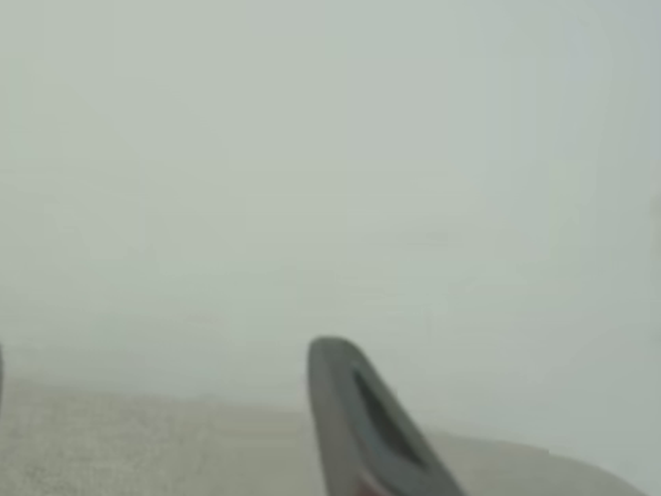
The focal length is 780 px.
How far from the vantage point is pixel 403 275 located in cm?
60.6

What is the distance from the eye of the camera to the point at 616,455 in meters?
0.683

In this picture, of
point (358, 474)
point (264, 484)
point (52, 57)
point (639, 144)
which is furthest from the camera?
point (639, 144)

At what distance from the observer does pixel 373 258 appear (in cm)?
59.8

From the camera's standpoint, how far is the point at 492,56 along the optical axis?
56.6 centimetres

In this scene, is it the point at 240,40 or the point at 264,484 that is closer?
the point at 264,484

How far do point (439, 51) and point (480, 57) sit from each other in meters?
0.028

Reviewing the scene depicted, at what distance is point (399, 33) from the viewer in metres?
0.550

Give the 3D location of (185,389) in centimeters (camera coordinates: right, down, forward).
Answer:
(-11.5, 11.3, 61.0)

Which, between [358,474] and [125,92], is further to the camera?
[125,92]

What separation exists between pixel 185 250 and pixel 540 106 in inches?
10.33

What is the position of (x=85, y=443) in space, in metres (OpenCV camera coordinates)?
(-0.121, 0.098, 0.370)

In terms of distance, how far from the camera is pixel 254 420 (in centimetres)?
43.6

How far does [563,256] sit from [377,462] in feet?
1.829

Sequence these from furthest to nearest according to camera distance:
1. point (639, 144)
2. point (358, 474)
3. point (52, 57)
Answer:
point (639, 144) > point (52, 57) > point (358, 474)

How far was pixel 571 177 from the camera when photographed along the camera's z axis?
602mm

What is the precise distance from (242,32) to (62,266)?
0.212 meters

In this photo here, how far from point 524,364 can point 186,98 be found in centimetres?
33.1

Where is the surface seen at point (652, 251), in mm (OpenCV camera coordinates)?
(228, 5, 631)

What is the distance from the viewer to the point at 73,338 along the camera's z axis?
581mm

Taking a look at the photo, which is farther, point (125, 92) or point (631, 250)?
point (631, 250)

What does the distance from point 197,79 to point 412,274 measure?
0.701ft

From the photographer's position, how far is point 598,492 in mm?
470
